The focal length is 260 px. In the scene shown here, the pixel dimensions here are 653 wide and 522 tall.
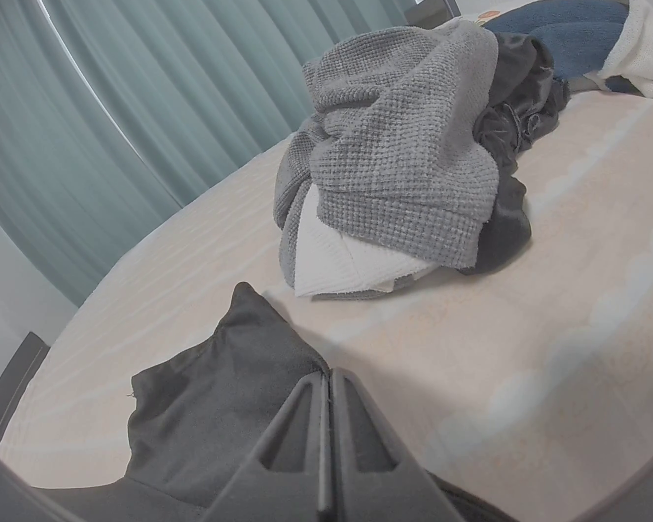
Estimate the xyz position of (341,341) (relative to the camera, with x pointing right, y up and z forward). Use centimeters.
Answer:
(0.9, -4.6, 14.5)

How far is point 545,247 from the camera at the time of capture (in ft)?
0.371

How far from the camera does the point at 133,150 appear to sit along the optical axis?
1115mm

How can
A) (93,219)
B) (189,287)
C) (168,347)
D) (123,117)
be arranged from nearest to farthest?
(168,347)
(189,287)
(123,117)
(93,219)

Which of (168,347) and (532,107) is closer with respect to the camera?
(532,107)

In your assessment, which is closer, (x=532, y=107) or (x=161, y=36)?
(x=532, y=107)

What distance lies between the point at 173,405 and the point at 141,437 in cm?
3.6

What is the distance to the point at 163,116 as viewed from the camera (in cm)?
105.6

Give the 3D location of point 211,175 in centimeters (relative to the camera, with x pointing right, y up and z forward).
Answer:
(-63.0, 46.1, 128.0)

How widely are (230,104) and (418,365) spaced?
138.9 cm

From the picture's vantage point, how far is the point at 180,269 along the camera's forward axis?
40.4 centimetres

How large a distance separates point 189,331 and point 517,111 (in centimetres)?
36.7

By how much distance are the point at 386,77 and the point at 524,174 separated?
0.408 feet

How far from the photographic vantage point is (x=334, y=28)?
991 mm

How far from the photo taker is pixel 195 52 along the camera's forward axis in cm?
92.0

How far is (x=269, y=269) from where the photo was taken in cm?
24.4

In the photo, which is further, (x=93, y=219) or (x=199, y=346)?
(x=93, y=219)

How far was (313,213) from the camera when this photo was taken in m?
0.167

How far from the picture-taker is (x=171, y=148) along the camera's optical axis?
1.156 metres

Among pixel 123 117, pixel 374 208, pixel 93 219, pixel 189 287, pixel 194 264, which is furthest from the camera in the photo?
pixel 93 219

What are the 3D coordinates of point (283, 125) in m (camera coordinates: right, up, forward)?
(-0.220, 0.694, 1.204)

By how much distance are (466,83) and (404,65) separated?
0.135 feet

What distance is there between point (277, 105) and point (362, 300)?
51.25 inches
